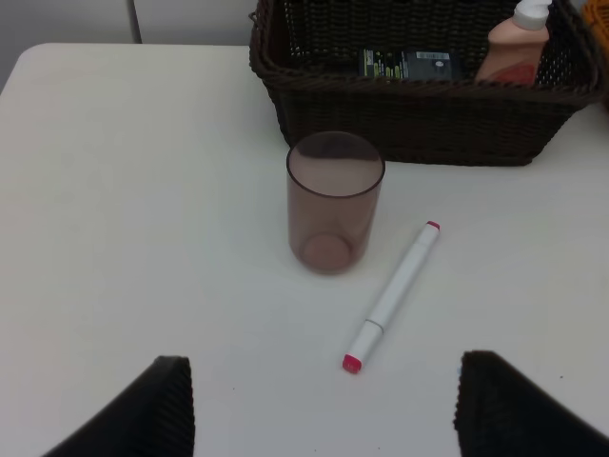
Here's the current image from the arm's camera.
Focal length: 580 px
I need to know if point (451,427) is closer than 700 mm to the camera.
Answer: Yes
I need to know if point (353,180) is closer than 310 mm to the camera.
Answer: No
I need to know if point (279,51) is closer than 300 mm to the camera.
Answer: No
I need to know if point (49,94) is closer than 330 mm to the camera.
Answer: No
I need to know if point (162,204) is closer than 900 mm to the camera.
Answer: Yes
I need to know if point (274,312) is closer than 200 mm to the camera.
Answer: No
